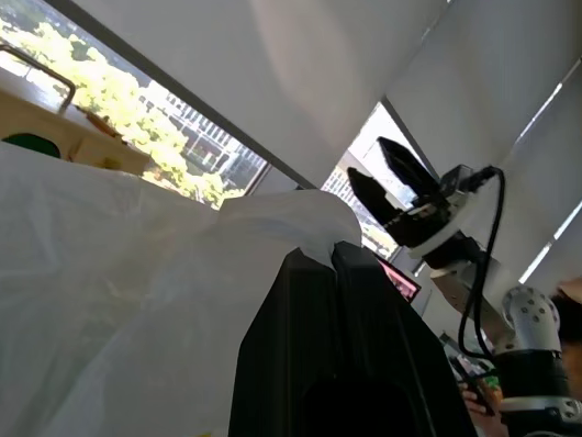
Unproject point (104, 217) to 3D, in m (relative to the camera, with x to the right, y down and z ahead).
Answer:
(-0.074, 0.000, 0.171)

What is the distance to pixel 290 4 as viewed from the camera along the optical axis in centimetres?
90.8

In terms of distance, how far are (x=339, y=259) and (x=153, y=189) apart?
0.123 metres

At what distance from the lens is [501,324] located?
0.395m

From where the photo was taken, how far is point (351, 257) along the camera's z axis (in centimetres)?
8.3

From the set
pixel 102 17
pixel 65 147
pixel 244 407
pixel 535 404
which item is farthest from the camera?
pixel 102 17

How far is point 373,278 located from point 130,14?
2.709ft

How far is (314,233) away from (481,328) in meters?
0.362

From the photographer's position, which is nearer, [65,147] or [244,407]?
[244,407]

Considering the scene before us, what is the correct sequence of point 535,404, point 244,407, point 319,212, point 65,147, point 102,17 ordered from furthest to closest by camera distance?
1. point 102,17
2. point 65,147
3. point 535,404
4. point 319,212
5. point 244,407

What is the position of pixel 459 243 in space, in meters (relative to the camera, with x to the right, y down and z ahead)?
(0.155, 0.023, 0.403)

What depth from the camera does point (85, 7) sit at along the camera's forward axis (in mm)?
714

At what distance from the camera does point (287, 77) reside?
972 mm

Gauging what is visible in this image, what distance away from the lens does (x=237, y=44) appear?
2.920 feet

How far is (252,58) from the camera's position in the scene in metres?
0.918

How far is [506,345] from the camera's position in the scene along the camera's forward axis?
1.291 ft

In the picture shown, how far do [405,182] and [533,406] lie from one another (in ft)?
0.718

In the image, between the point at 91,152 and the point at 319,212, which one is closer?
the point at 319,212

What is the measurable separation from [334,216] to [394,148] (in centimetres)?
31.8

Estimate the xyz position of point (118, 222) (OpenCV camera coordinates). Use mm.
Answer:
(-68, 2, 170)

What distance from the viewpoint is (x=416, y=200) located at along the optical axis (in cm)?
41.1

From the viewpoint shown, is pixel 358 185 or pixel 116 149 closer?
pixel 358 185
